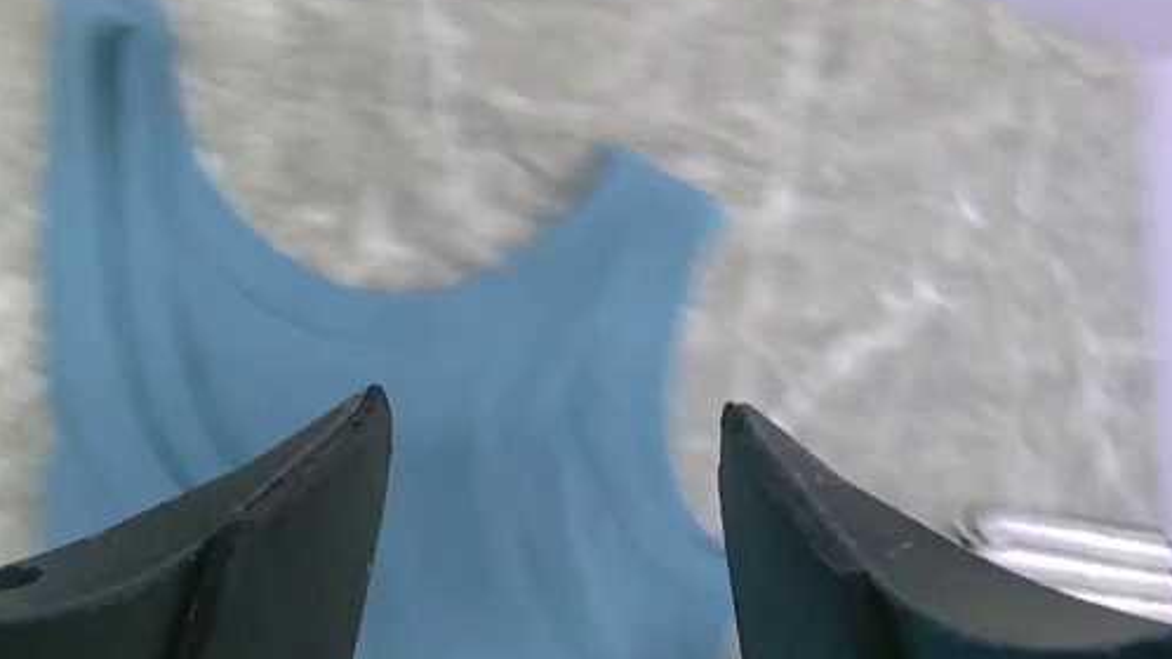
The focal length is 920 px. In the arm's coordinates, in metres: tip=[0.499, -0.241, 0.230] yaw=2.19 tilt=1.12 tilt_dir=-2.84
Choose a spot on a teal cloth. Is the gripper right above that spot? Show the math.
Teal cloth: at (549, 598)
Going straight down, the gripper lands at: (245, 427)
Error right in the image ≈ 0.126 m
Error up in the image ≈ -0.068 m
Image right, in the arm's axes = (cos(yaw), sin(yaw)) = (cos(2.19), sin(2.19)) = (-0.580, 0.814)
Image up, in the arm's axes = (-sin(yaw), cos(yaw)) = (-0.814, -0.580)
Move = error right × image right + error up × image up = 0.126 × (-0.580, 0.814) + (-0.068) × (-0.814, -0.580) = (-0.018, 0.142) m
Target = tip + move = (0.499, -0.241) + (-0.018, 0.142) = (0.481, -0.099) m
Distance to move = √((-0.018)² + 0.142²) = 0.143 m
Lined up (within 0.02 m)? 0.143 ≥ 0.02, so no
